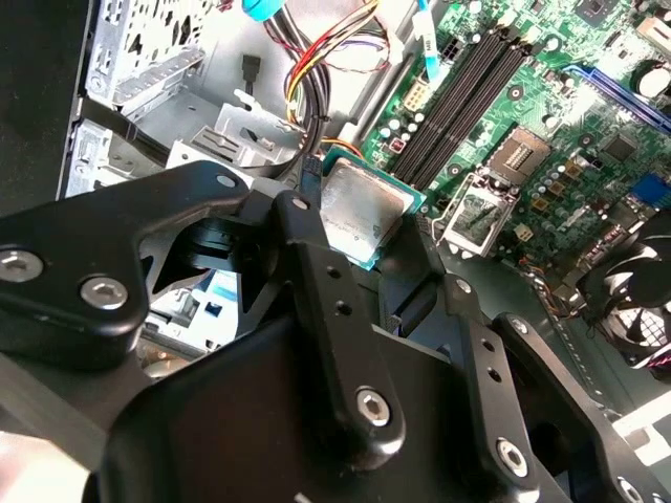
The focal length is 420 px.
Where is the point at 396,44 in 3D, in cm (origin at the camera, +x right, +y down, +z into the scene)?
(4.6, -15.1, 30.4)

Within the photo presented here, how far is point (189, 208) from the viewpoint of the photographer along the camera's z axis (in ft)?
0.306

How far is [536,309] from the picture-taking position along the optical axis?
37.7 cm

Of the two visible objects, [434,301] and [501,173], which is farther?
[501,173]

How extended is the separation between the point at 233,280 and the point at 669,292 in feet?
0.956

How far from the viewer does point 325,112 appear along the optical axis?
296 mm

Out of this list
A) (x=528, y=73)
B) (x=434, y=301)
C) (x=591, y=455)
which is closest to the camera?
(x=591, y=455)

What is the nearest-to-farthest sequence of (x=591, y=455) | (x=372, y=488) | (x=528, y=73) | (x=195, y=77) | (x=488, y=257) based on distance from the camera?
(x=372, y=488) < (x=591, y=455) < (x=528, y=73) < (x=195, y=77) < (x=488, y=257)

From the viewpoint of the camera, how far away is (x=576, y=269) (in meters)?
0.375

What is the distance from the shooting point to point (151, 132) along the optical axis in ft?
0.885

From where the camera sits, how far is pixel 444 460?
0.233 feet

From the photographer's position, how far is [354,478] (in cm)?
6.1

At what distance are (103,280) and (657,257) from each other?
36.7cm

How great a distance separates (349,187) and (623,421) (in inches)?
11.29

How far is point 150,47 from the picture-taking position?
0.233 metres

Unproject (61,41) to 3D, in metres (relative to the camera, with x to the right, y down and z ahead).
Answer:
(-0.112, -0.085, 0.168)

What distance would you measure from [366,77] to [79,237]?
302mm

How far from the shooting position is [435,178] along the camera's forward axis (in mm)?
362

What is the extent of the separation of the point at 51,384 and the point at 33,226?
1.07 inches

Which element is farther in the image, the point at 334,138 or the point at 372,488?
the point at 334,138

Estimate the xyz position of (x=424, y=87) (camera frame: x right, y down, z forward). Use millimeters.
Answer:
(68, -123, 314)

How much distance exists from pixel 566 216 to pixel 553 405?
31.2 cm

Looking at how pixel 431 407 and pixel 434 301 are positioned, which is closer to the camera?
pixel 431 407
